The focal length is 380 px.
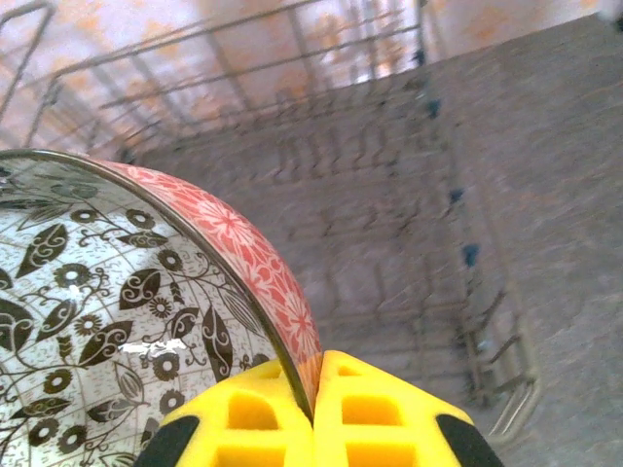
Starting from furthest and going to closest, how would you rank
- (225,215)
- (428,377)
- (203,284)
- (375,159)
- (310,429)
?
1. (375,159)
2. (428,377)
3. (203,284)
4. (225,215)
5. (310,429)

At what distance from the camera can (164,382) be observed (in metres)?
0.137

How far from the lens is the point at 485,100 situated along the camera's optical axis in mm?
516

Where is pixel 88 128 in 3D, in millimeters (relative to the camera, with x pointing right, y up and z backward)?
(-359, 160, -596)

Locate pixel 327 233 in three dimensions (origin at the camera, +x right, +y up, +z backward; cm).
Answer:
(1.5, -0.5, -48.0)

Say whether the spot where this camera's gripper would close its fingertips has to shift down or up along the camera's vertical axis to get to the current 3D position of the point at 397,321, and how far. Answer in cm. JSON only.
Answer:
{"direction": "down", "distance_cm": 6.3}

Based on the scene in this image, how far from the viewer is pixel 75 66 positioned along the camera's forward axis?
509mm

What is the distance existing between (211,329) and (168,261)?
0.028 m

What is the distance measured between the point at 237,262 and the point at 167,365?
88 millimetres

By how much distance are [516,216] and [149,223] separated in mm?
418

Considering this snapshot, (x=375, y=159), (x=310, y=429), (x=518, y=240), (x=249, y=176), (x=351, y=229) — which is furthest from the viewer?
(x=249, y=176)

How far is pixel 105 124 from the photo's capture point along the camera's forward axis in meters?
0.593

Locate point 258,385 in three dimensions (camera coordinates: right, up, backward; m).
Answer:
(-0.011, -0.030, -0.074)

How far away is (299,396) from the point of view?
0.068 m

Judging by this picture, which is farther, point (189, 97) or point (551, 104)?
point (189, 97)

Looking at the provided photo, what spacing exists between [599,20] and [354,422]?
27.16 inches

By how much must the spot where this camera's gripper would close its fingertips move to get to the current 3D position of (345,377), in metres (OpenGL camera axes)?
(0.006, 0.005, 0.015)

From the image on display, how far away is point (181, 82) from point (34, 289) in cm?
49.3

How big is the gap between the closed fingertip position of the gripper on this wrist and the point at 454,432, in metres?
0.041

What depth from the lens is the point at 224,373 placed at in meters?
0.130

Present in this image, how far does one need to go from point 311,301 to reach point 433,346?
0.464ft

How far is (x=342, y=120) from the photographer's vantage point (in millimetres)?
566

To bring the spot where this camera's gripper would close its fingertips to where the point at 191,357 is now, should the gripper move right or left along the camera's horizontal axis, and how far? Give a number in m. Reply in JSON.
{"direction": "left", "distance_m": 0.045}

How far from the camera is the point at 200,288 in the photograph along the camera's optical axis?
0.427ft

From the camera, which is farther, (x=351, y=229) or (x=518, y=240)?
(x=351, y=229)

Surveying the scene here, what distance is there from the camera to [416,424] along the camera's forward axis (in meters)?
0.061

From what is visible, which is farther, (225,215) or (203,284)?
(203,284)
